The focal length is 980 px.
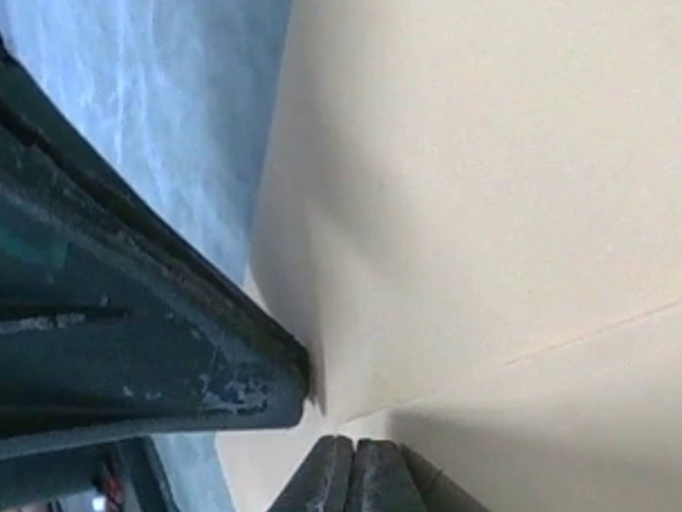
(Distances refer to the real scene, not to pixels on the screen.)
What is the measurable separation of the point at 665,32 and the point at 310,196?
9.2 cm

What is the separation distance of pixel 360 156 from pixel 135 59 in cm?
15.8

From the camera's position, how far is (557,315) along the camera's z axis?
102mm

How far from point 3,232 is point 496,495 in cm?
9.0

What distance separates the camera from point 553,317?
103 millimetres

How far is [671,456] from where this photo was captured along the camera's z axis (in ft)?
0.288

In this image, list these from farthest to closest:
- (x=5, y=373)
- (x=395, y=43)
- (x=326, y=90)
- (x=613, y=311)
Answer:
(x=5, y=373) > (x=326, y=90) > (x=395, y=43) > (x=613, y=311)

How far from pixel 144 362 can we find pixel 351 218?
4.8 cm

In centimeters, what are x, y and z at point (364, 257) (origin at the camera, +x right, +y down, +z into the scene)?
(0.4, 0.0, 14.8)

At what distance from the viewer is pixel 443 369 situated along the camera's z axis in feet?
0.426

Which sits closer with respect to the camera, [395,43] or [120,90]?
[395,43]

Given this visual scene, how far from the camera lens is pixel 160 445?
1.253 ft

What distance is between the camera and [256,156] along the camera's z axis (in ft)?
0.636

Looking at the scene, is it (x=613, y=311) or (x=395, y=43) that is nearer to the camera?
(x=613, y=311)

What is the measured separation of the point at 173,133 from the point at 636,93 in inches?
7.31

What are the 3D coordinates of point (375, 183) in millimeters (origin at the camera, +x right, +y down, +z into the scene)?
(5, -10, 140)

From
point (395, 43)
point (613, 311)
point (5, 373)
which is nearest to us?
point (613, 311)

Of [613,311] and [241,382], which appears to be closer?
[613,311]

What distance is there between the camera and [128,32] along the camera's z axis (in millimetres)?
286

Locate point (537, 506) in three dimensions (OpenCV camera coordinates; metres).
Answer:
(0.023, 0.030, 0.113)

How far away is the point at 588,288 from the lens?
96mm

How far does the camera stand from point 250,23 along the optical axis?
0.183m

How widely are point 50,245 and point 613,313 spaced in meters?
0.101
